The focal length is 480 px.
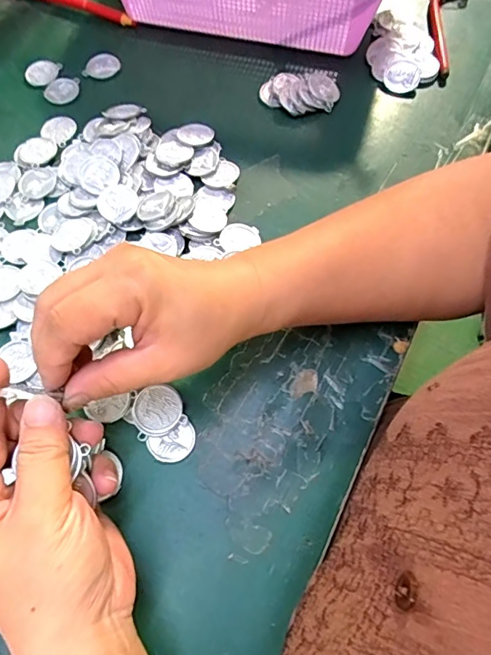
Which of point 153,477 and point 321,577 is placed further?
point 153,477

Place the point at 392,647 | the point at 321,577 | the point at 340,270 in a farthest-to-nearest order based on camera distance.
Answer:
1. the point at 340,270
2. the point at 321,577
3. the point at 392,647

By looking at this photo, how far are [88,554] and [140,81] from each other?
390mm

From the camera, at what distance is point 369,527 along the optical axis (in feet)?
0.694

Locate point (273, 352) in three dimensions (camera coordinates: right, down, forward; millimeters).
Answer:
(18, 17, 310)

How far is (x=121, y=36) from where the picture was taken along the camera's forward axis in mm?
439

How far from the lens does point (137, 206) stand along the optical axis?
345 mm

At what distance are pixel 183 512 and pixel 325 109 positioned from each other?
1.086ft

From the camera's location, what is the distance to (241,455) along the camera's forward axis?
0.280 meters

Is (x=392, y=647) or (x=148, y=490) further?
(x=148, y=490)

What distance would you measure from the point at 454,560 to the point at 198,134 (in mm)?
335

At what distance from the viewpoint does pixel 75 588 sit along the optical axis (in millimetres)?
176

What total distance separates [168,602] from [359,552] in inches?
4.28

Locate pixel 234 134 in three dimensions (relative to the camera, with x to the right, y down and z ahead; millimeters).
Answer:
(-10, -157, 392)

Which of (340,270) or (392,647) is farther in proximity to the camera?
(340,270)

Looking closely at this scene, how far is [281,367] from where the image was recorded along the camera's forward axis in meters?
0.305

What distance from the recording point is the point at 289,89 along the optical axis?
401mm

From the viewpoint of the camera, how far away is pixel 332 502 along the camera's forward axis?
0.894ft

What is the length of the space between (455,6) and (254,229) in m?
0.315

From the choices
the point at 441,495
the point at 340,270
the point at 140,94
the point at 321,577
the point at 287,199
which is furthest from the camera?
the point at 140,94

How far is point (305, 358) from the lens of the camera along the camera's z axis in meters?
0.307

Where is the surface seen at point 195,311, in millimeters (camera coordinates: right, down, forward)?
(-24, -7, 222)

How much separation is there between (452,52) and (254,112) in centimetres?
18.3
